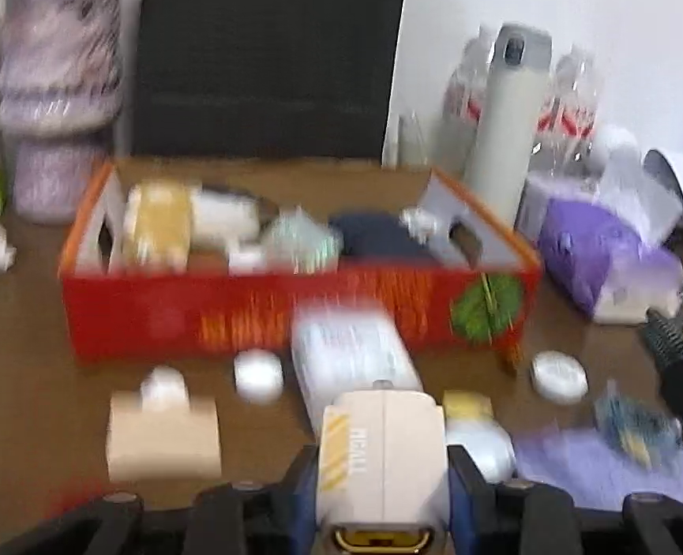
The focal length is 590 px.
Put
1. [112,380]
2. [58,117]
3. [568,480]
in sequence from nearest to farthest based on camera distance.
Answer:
1. [568,480]
2. [112,380]
3. [58,117]

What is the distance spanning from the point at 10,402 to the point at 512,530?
327mm

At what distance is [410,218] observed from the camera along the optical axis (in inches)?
21.86

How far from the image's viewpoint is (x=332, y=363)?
12.72 inches

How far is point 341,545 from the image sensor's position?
12.0 cm

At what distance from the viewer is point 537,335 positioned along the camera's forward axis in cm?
45.0

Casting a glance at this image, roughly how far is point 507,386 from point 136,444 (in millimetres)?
243

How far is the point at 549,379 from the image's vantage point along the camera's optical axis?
384 millimetres

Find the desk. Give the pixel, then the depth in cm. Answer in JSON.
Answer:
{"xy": [13, 418], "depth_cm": 30.5}

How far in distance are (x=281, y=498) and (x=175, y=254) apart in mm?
368

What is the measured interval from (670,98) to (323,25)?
538mm

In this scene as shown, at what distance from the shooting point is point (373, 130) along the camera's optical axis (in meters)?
0.57

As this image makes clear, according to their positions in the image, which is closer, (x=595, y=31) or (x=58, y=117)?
(x=58, y=117)

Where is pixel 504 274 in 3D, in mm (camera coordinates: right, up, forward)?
(110, 3, 391)

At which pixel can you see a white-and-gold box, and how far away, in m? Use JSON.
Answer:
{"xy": [380, 458], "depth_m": 0.129}

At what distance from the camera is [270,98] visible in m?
0.55

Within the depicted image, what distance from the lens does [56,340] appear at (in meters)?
0.38

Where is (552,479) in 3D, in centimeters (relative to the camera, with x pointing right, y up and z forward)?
(11.6, -11.1, 29.8)

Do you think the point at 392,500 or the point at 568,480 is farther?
the point at 568,480
